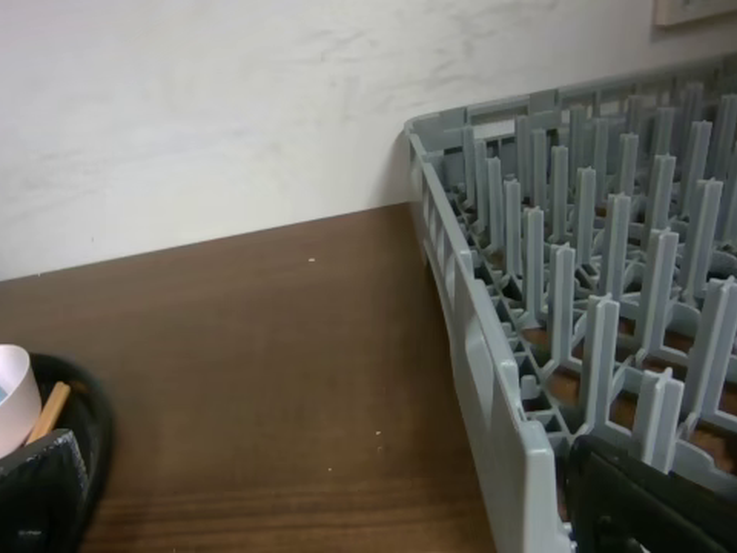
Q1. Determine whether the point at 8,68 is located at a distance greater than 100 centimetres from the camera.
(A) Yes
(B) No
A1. (B)

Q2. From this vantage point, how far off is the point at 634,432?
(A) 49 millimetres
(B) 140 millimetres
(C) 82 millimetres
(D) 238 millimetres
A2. (D)

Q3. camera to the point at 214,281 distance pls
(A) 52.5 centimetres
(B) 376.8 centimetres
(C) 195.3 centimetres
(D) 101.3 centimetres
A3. (A)

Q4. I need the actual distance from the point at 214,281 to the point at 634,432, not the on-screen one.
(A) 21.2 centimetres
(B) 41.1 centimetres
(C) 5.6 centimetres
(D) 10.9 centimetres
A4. (B)

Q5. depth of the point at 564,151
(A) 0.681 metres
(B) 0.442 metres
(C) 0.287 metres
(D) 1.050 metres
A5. (B)

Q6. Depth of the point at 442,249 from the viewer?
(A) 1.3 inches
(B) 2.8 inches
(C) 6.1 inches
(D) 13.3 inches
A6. (D)

